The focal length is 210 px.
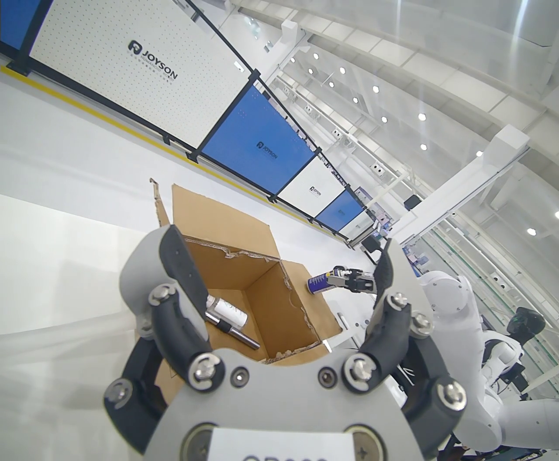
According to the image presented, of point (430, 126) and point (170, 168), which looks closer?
point (170, 168)

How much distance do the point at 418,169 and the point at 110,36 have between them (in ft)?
28.86

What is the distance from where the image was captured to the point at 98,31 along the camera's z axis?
1.35 m

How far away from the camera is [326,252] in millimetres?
4205

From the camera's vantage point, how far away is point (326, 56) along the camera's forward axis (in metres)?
8.06

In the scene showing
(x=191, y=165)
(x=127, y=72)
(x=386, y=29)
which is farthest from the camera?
(x=386, y=29)

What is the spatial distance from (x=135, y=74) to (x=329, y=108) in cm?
805.7

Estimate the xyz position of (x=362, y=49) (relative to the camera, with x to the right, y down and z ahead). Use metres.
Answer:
(2.833, -6.644, 7.235)

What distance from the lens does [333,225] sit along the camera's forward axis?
5.43 m

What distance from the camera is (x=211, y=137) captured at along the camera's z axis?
2358 millimetres

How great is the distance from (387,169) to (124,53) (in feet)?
25.83

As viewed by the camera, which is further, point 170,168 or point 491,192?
point 491,192

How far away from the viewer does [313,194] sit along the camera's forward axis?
13.223 feet

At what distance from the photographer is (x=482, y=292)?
7.16 meters

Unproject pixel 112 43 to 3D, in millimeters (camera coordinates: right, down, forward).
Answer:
(-1319, -1434, 1441)

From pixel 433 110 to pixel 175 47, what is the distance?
27.359ft

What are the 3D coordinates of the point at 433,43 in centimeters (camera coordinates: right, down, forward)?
(453.1, -573.9, 580.0)

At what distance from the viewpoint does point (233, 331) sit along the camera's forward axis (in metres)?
0.48

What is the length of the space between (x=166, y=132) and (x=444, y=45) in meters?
8.29

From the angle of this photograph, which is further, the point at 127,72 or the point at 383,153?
the point at 383,153

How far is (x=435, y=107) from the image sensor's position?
687.2 cm

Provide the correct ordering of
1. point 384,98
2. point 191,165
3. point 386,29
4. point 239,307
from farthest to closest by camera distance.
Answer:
point 384,98 > point 386,29 > point 191,165 > point 239,307

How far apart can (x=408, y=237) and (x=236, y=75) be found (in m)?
6.52
